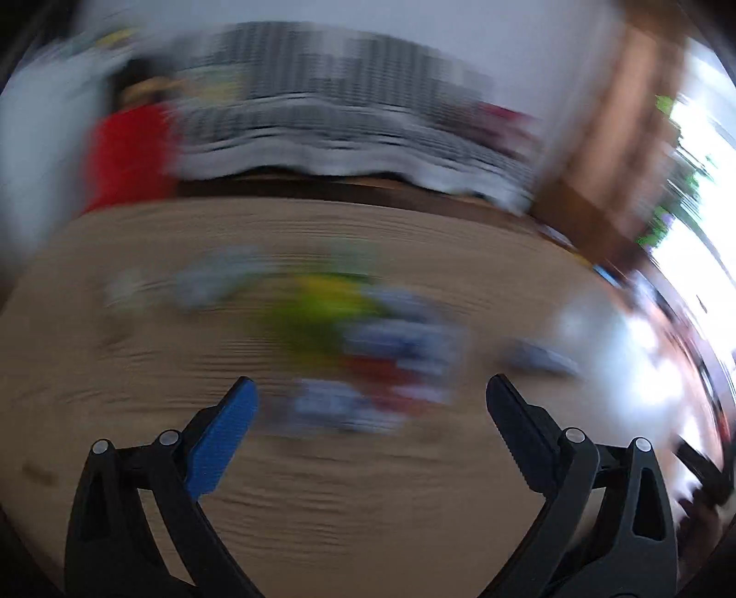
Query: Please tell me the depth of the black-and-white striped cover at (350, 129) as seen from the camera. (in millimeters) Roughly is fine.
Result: 809 mm
